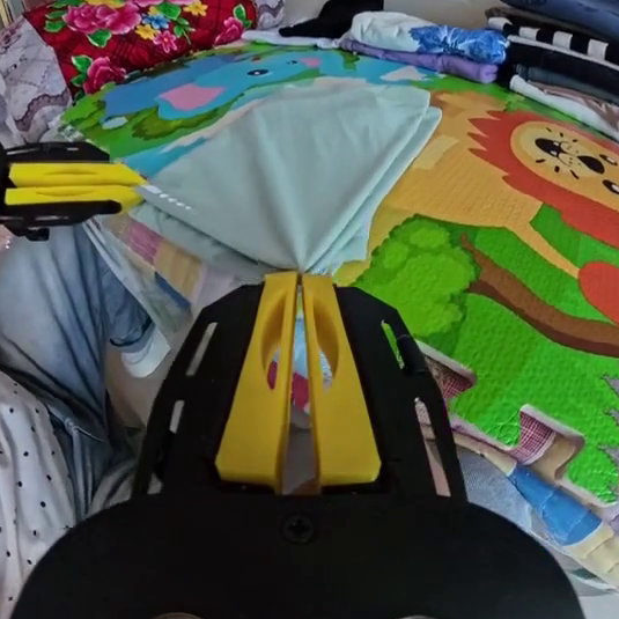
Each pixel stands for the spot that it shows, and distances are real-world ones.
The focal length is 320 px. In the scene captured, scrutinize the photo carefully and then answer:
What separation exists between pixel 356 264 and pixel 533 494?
10.21 inches

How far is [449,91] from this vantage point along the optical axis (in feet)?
1.893

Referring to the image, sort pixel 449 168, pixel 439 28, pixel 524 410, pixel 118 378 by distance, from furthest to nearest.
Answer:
pixel 118 378 > pixel 439 28 > pixel 449 168 > pixel 524 410

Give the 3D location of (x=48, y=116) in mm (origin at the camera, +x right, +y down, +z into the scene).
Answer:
(-791, -563, 669)

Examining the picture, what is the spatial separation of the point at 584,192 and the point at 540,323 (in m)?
0.274

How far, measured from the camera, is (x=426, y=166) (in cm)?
38.4

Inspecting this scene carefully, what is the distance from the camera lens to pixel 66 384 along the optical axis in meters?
0.495

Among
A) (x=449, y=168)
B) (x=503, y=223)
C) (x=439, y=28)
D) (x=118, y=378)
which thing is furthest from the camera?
(x=118, y=378)

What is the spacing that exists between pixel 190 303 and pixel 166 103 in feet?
1.826

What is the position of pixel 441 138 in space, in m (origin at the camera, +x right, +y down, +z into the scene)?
(0.206, -0.259, 0.433)

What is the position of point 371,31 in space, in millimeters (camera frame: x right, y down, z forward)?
(184, -768, 692)

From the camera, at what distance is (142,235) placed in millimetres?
433

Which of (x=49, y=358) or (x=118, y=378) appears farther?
(x=118, y=378)

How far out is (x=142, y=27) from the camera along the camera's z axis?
76.6 centimetres

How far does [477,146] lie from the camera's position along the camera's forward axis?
1.370ft

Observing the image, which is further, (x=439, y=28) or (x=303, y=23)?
(x=303, y=23)

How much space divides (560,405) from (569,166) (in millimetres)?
413

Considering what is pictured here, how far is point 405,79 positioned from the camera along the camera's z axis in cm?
63.5

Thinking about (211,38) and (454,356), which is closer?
(454,356)

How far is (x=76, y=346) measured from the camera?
53.7 cm

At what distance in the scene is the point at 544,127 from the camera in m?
0.472

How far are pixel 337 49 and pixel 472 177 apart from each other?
2.736 feet

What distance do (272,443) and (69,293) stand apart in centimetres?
65.9
